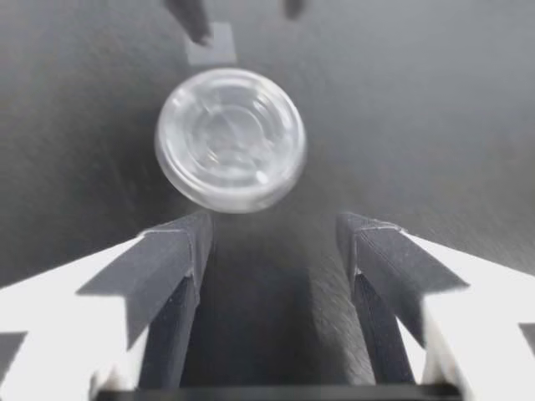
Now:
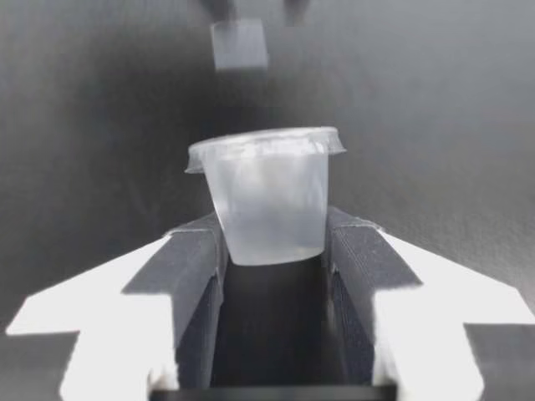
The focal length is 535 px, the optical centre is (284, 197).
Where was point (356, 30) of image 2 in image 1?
[318, 37]
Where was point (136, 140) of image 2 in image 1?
[116, 130]
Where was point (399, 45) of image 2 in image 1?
[357, 51]
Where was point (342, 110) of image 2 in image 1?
[304, 107]
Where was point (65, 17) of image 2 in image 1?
[53, 20]
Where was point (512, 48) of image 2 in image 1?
[458, 56]
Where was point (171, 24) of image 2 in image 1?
[150, 28]
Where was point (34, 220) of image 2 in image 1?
[19, 201]
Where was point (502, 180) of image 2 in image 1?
[449, 172]
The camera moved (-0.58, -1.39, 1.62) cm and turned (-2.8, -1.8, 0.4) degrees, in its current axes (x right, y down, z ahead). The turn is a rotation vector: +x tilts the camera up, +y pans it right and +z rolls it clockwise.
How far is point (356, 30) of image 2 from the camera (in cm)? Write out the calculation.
Same point in image 1: (318, 37)
Lens distortion: small
Corrected for the turn = (318, 37) rotated by (2.8, 1.8, -0.4) degrees = (334, 7)
Parallax in y = 7 - 30 = -23 px
Pixels from centre = 7 - 197 = -190 px
Depth = (focal length * move down - pixels from centre * move ahead) / parallax = (535 * (-1.39) - (-190) * 1.62) / (-23) = (-743.65 - (-307.8)) / (-23) = -435.85 / (-23) = 18.9 cm
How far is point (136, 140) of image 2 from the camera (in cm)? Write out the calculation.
Same point in image 1: (116, 130)
Lens distortion: small
Corrected for the turn = (116, 130) rotated by (2.8, 1.8, -0.4) degrees = (133, 105)
Parallax in y = 105 - 140 = -35 px
Pixels from centre = 105 - 197 = -92 px
Depth = (focal length * move down - pixels from centre * move ahead) / parallax = (535 * (-1.39) - (-92) * 1.62) / (-35) = (-743.65 - (-149.04)) / (-35) = -594.61 / (-35) = 17.0 cm
